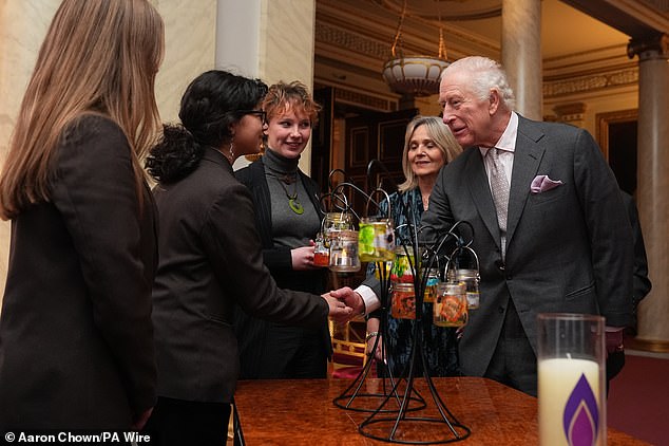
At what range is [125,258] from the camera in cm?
121

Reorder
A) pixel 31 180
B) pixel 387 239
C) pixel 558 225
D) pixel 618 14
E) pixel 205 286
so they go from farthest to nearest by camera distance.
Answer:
1. pixel 618 14
2. pixel 558 225
3. pixel 205 286
4. pixel 387 239
5. pixel 31 180

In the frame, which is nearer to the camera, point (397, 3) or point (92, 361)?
point (92, 361)

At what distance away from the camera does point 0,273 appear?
2557mm

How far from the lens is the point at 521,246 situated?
6.91 ft

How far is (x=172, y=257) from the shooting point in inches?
67.7

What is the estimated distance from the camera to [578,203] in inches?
83.1

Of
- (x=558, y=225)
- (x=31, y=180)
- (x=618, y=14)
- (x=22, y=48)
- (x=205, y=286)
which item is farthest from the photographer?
(x=618, y=14)

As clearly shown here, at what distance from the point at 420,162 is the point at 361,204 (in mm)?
6783

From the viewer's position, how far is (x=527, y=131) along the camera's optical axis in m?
2.21

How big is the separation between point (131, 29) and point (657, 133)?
805 cm

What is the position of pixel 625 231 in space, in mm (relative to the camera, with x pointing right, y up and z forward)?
(863, -27, 2062)

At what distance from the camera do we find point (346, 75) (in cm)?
1012

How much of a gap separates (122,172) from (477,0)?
8.37 metres

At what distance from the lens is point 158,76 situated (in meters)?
2.88

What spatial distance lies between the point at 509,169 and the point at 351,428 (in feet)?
3.71

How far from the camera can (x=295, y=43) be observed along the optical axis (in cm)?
335

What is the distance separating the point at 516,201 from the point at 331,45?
769cm

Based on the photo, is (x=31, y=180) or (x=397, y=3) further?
(x=397, y=3)

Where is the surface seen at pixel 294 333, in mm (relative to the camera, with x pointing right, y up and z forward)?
(-142, -395, 2488)

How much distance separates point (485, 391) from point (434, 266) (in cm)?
38

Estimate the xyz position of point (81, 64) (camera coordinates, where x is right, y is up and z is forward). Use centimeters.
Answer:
(-46, 29, 127)

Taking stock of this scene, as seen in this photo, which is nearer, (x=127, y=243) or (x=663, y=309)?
(x=127, y=243)
